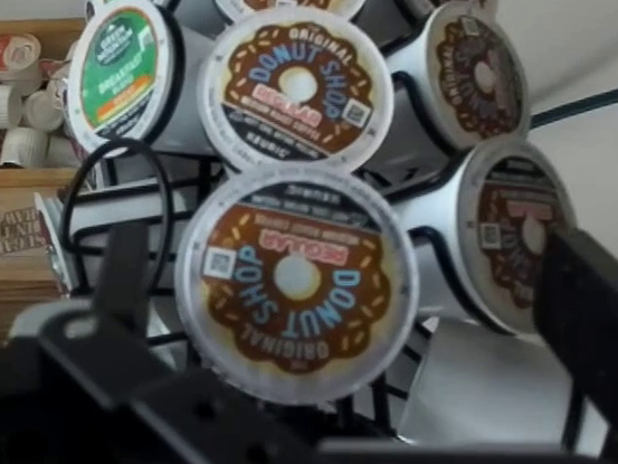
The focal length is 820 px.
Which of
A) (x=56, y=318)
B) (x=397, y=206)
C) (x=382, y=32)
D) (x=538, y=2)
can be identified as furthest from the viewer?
(x=538, y=2)

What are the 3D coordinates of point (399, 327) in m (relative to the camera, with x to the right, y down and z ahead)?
(0.018, 0.020, 0.177)

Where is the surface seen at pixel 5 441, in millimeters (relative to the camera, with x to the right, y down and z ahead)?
(-42, 29, 111)

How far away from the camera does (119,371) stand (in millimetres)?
106

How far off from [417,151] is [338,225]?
0.08 m

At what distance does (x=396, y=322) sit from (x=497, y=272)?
49mm

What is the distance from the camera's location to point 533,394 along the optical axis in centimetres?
23.6

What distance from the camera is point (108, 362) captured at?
10.8 centimetres

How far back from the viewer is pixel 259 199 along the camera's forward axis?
0.18m

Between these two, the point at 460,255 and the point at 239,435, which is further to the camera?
the point at 460,255

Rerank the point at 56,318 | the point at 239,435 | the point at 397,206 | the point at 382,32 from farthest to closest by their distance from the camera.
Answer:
the point at 382,32
the point at 397,206
the point at 56,318
the point at 239,435

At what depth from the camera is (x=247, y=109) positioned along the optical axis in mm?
210

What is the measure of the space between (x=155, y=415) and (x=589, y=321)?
0.291 feet

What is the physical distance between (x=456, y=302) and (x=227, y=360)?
0.234ft

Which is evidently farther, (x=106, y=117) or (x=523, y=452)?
(x=106, y=117)

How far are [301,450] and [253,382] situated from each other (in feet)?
0.27

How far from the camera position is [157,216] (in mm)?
221

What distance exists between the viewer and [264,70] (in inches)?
8.36

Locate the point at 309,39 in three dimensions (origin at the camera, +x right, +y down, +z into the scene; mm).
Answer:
(0, -51, 217)

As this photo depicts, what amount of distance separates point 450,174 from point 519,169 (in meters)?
0.02

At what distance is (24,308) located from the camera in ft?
1.47

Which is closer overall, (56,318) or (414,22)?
(56,318)

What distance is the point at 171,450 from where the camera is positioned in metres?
0.09
